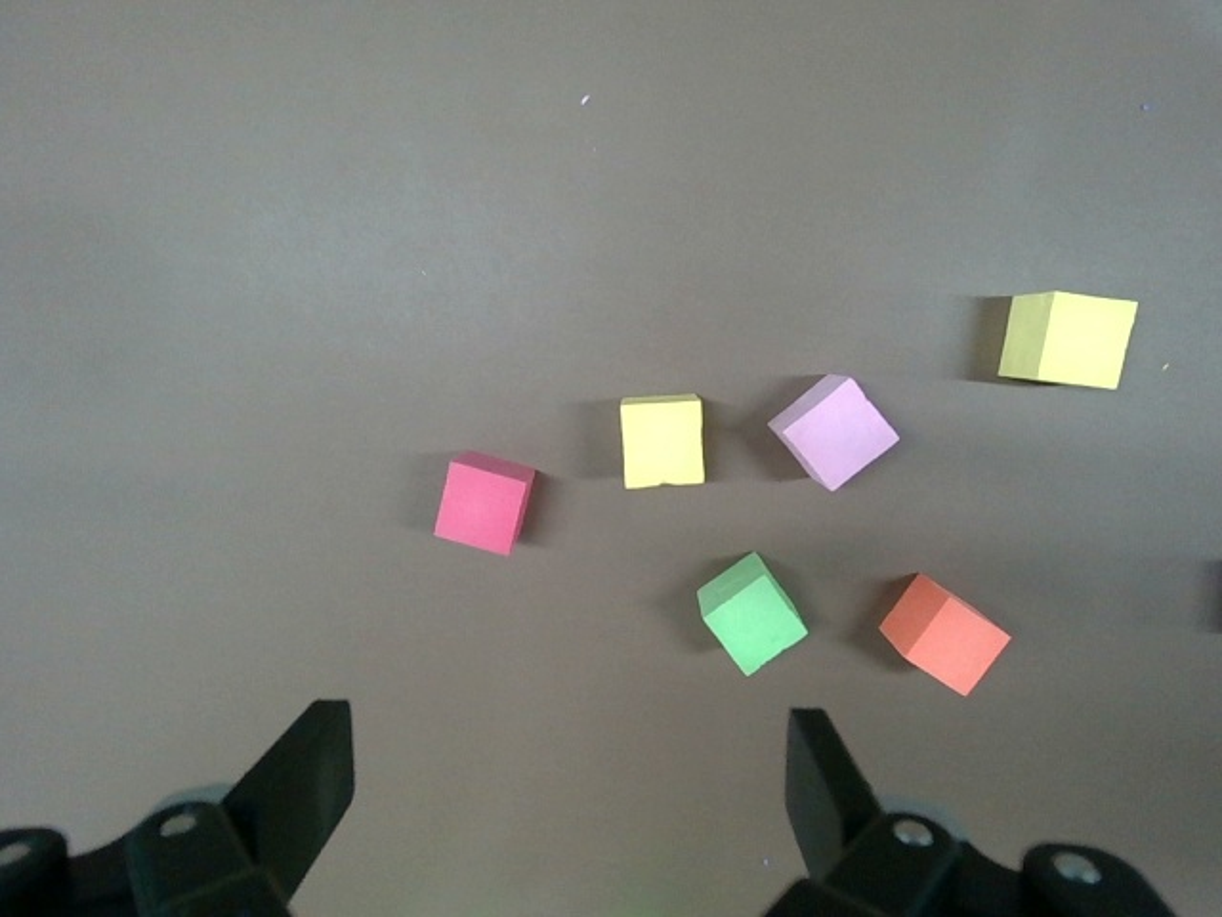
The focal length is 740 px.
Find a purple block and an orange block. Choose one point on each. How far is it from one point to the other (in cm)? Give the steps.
Purple block: at (833, 430), depth ≈ 54.1 cm
Orange block: at (930, 625), depth ≈ 56.6 cm
Difference across the image ≈ 17.0 cm
Depth difference = 56.6 - 54.1 = 2.5 cm
Distance = √(difference across the image² + depth difference²) = √(17.0² + 2.5²) = 17.2 cm
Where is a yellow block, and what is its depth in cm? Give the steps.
Location: (663, 440)
Edge pixels: (660, 398), (665, 482)
Size in pixels = √((665 - 660)² + (482 - 398)²) = 84 px
Real size ≈ 6.2 cm
Distance = focal length × real size / size in pixels = 740 × 6.2 / 84 = 54.6 cm
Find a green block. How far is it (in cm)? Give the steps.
Location: (749, 612)
Edge pixels: (722, 575), (778, 654)
Size in pixels = √((778 - 722)² + (654 - 575)²) = 97 px
Real size ≈ 7.6 cm
Distance = focal length × real size / size in pixels = 740 × 7.6 / 97 = 58.0 cm
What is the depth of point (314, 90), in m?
0.562
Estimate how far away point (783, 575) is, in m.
0.624
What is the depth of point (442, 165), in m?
0.570
